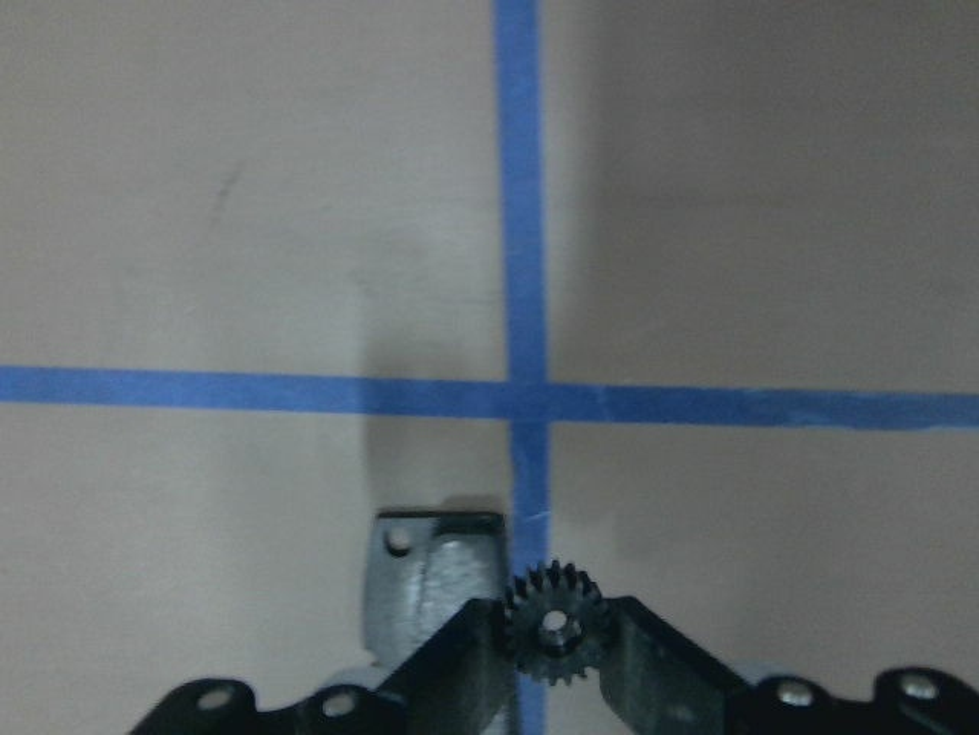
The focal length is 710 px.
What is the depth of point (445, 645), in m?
0.119
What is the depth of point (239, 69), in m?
0.160
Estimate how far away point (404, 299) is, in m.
0.172
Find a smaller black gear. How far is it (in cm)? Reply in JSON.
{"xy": [559, 616], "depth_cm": 14.1}
